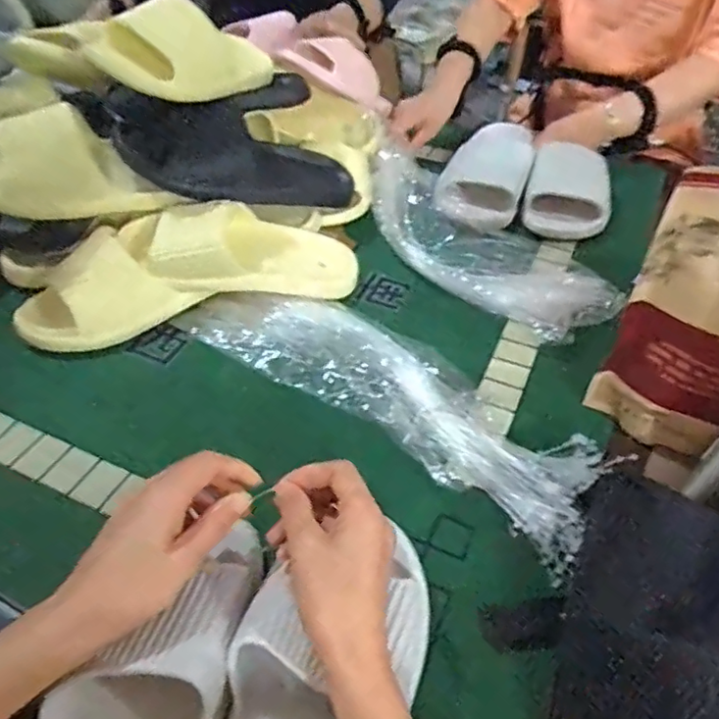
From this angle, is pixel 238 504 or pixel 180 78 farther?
pixel 180 78

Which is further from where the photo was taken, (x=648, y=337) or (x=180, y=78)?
(x=180, y=78)

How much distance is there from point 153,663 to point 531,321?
458 mm

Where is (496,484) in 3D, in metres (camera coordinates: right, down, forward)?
(0.110, 0.099, 0.489)

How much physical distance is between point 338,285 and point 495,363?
0.191 meters

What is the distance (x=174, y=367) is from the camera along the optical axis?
0.614m

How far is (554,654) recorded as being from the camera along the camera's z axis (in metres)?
0.414

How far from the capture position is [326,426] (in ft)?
1.870

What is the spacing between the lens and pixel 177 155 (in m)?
0.604

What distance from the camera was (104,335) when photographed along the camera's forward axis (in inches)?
23.79

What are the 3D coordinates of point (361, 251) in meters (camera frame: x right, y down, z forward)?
(0.002, -0.128, 0.732)

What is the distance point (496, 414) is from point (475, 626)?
0.191 metres

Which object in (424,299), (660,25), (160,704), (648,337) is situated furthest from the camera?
(660,25)

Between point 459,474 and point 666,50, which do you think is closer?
point 459,474

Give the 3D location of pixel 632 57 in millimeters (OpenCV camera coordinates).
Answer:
(437, -484, 991)

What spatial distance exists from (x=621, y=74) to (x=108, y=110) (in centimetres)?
81.8

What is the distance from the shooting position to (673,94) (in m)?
0.840

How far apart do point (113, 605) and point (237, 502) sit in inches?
3.56

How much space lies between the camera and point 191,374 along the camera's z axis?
24.33 inches

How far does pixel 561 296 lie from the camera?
0.630 metres

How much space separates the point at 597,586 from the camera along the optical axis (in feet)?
1.417

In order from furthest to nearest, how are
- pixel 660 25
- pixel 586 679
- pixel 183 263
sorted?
pixel 660 25 → pixel 183 263 → pixel 586 679

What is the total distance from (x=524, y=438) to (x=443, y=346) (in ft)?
0.408
